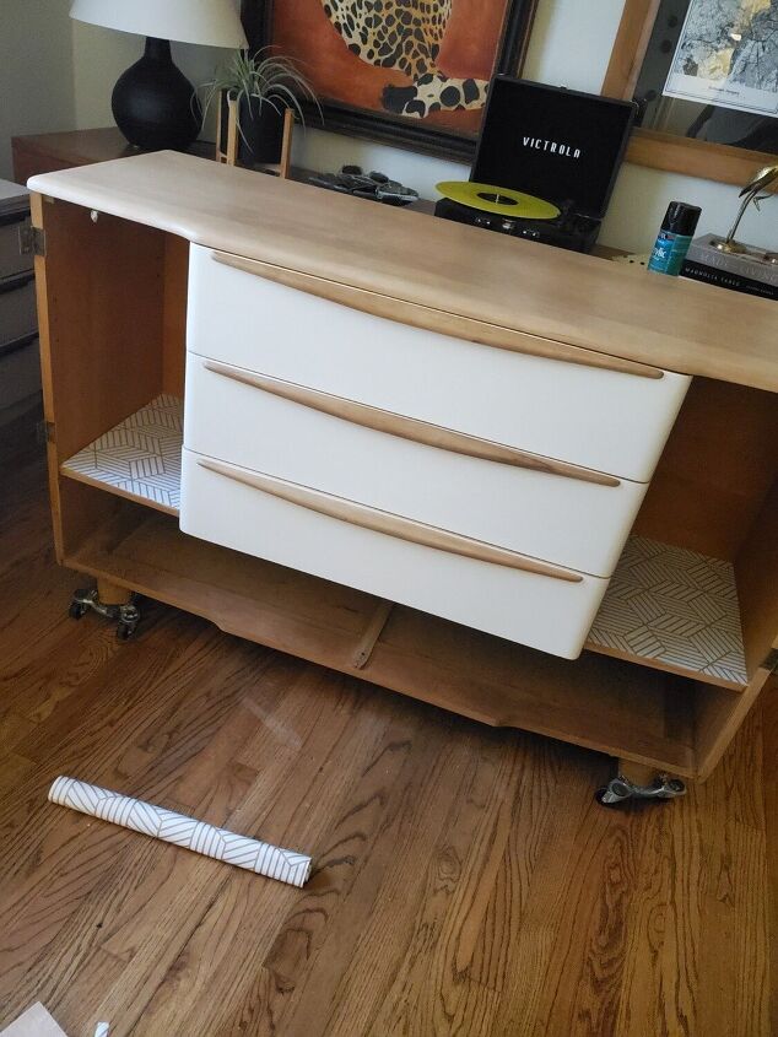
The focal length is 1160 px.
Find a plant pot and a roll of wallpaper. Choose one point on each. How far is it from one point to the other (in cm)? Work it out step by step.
Plant pot: pixel (255, 130), depth ≈ 282.3 cm
Roll of wallpaper: pixel (182, 831), depth ≈ 205.8 cm
Difference across the image ≈ 150.0 cm
Depth difference = 282.3 − 205.8 = 76.5 cm
Total distance = √(difference across the image² + depth difference²) = √(150.0² + 76.5²) = 168.4 cm
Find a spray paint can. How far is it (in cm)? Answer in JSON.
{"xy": [674, 238], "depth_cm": 213.3}
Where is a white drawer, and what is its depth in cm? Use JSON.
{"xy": [431, 372], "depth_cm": 193.0}
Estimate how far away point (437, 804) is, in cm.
223.2
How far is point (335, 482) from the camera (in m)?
2.090
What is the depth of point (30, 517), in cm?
275.0
